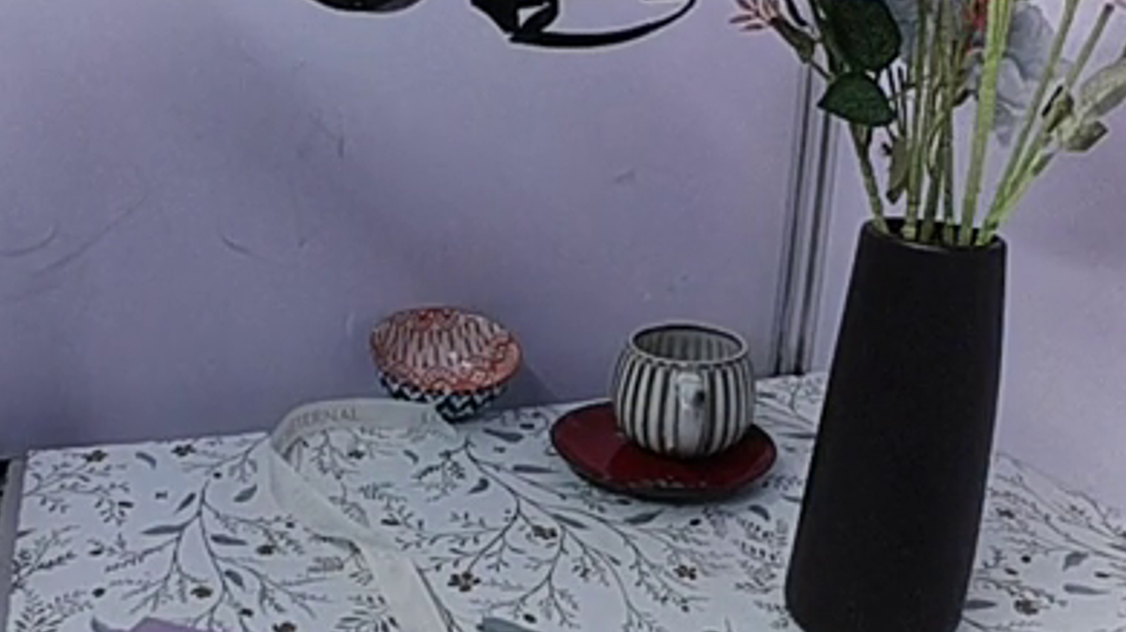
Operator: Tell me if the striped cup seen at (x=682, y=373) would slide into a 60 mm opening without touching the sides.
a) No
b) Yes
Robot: a
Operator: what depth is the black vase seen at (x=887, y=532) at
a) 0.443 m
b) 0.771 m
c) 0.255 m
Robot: a
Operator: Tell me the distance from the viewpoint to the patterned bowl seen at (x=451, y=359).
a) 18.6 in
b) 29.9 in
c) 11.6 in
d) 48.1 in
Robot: b
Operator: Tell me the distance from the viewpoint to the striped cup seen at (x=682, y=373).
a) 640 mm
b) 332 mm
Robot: a
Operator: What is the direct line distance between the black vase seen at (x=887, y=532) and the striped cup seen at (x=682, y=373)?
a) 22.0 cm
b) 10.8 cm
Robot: a
